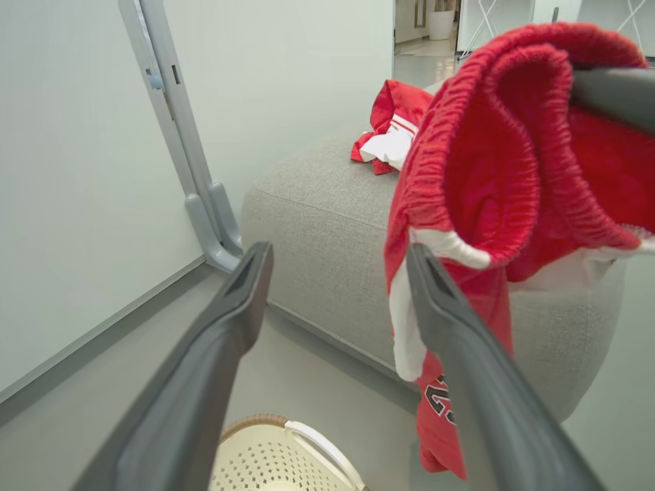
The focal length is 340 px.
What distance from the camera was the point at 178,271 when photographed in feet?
2.552

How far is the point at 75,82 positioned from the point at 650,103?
0.689 meters

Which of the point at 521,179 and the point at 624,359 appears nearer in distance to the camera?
the point at 521,179

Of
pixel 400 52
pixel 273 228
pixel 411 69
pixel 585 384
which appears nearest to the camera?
pixel 585 384

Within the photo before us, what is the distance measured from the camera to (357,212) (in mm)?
441

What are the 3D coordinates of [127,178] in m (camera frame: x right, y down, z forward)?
(-0.378, -0.127, 0.624)

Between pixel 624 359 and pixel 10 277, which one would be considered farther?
pixel 624 359

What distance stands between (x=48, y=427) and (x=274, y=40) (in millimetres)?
931

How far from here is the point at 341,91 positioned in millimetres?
1081

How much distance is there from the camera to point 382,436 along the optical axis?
1.709 feet

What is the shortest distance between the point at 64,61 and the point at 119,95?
92 mm

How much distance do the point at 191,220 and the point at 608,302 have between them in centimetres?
74.5

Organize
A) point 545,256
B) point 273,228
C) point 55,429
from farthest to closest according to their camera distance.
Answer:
point 55,429 > point 273,228 > point 545,256

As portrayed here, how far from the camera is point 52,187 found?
53.1 centimetres

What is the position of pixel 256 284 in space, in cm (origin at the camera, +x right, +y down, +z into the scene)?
(-1.8, 1.0, 8.7)

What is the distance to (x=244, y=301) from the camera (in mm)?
80

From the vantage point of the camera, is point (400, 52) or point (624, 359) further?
point (400, 52)

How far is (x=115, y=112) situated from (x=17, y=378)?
0.497 m

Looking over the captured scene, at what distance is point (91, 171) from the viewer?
57.1cm

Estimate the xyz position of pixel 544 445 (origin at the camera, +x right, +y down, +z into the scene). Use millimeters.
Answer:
(33, 31, 50)

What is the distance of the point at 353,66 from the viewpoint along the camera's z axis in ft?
3.579

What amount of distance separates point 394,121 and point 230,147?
1.472 feet

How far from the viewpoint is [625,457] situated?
0.459 m
